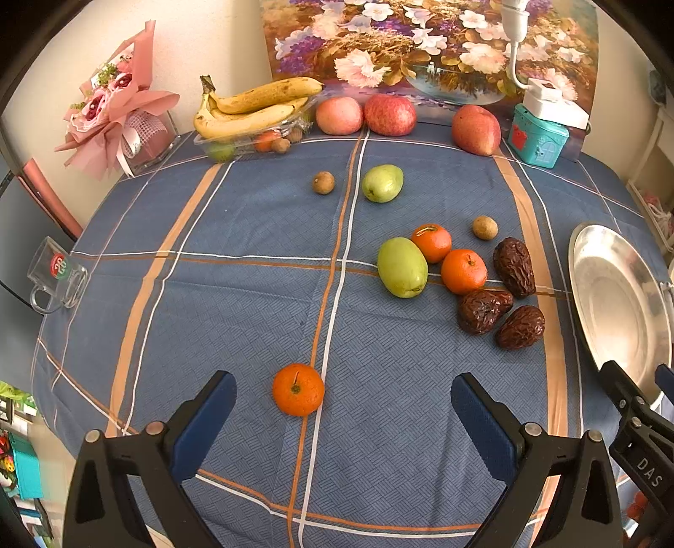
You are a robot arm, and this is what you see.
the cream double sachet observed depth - Not in view.
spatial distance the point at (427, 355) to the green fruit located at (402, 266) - 71 mm.
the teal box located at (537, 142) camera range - 248 mm.
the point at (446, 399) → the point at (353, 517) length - 112 mm.
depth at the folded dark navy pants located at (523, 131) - Folded dark navy pants not visible.
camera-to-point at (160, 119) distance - 368 mm.
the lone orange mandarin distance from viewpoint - 161 mm.
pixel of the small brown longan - (484, 228)
